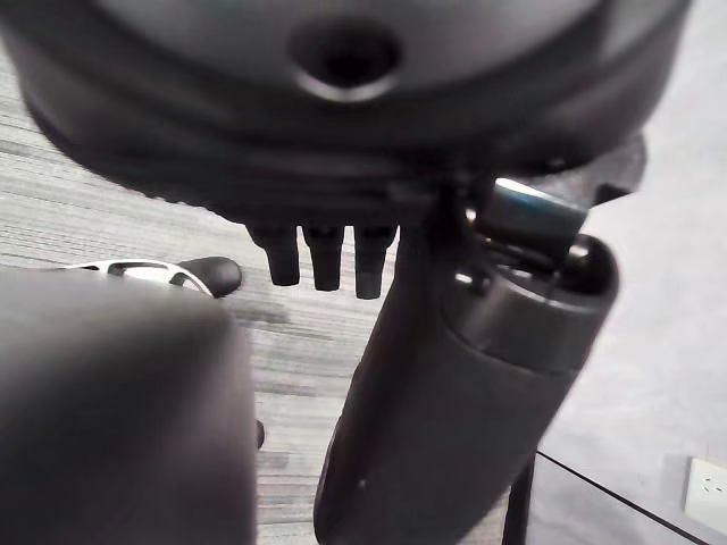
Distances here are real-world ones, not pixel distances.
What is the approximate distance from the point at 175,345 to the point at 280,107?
0.116m

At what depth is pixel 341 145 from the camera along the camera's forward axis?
0.051 m

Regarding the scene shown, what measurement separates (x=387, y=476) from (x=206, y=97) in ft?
0.248

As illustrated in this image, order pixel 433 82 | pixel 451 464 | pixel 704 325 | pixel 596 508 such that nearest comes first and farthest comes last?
pixel 433 82, pixel 451 464, pixel 704 325, pixel 596 508

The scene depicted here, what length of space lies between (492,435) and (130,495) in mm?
86

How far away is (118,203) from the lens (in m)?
0.582

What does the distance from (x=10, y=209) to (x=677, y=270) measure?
3.606 feet

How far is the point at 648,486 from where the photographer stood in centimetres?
55.7

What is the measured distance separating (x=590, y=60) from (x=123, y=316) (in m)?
0.163

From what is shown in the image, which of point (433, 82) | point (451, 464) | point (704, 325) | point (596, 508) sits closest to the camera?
point (433, 82)

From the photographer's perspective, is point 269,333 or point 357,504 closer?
point 357,504

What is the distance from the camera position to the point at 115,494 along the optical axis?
0.266 ft

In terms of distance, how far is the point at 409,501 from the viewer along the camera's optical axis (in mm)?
72

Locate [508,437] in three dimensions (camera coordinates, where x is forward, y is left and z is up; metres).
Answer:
(0.062, -0.026, -0.028)

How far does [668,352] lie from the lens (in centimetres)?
56.4

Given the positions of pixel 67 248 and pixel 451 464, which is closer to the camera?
pixel 451 464

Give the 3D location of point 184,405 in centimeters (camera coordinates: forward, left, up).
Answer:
(11.0, 5.9, -3.9)

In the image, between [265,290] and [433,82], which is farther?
[265,290]

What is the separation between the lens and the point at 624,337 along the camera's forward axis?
635 mm

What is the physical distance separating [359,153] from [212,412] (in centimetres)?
10.3

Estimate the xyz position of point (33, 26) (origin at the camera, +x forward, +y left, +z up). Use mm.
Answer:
(41, 42, 33)

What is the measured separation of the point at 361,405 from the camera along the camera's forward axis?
0.075m

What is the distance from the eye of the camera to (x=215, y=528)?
92mm
